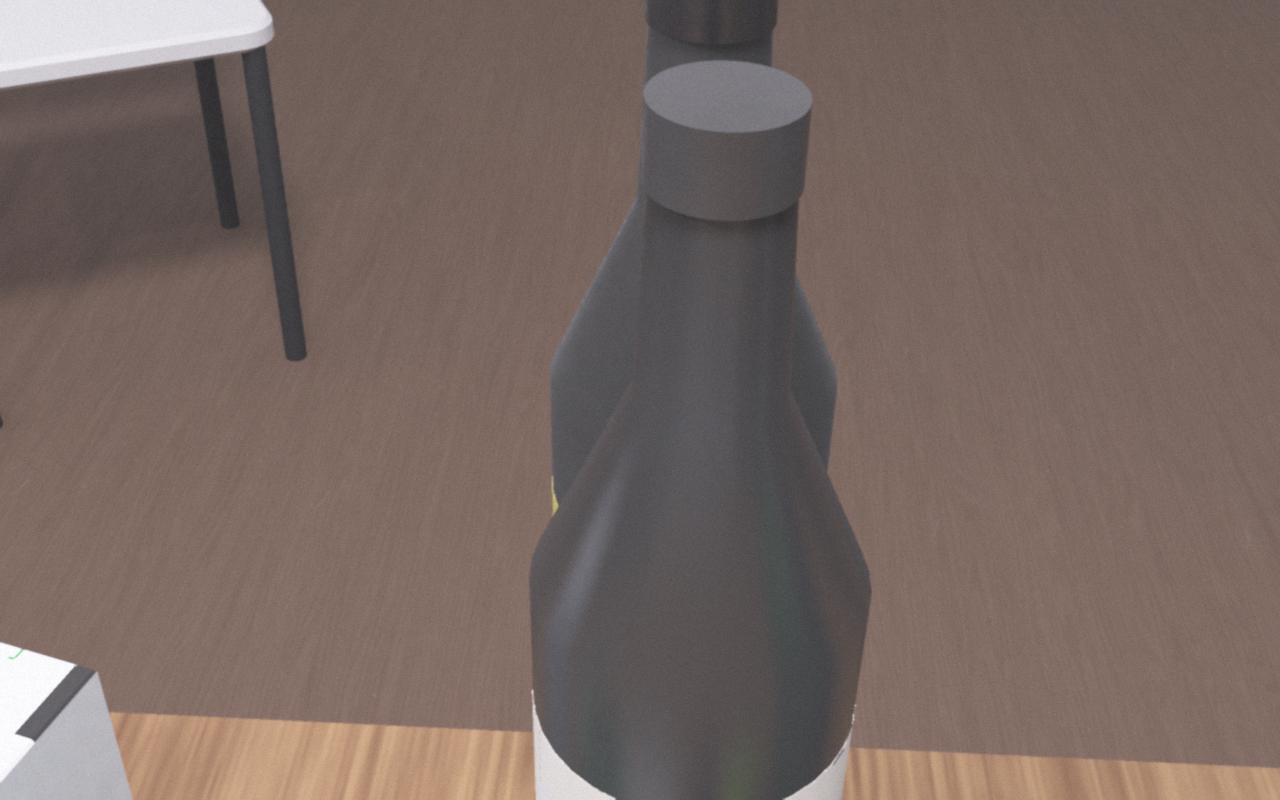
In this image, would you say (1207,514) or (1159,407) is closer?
(1207,514)

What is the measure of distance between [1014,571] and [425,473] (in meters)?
0.688

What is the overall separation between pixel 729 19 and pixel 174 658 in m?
1.349

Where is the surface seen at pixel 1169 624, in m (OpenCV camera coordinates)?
(0.565, 0.239, 1.597)

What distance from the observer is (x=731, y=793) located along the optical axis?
0.320m

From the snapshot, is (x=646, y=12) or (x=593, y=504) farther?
(x=646, y=12)

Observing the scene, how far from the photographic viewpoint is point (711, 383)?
28.4 centimetres

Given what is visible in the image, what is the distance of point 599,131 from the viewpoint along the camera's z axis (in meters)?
2.525

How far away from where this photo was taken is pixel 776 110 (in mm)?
261

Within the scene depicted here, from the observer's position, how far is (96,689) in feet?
1.283

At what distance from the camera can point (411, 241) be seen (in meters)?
2.218

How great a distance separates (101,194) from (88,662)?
3.352 feet

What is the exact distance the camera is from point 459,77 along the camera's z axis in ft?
8.827

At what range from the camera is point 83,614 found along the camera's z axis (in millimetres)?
1579

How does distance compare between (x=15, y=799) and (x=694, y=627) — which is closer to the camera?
(x=694, y=627)

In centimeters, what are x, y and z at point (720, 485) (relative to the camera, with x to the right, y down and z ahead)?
(1.6, 1.7, 29.3)

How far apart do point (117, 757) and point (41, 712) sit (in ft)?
0.121

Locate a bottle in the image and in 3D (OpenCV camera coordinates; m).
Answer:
[704, 495], at (0.013, 0.019, 0.293)
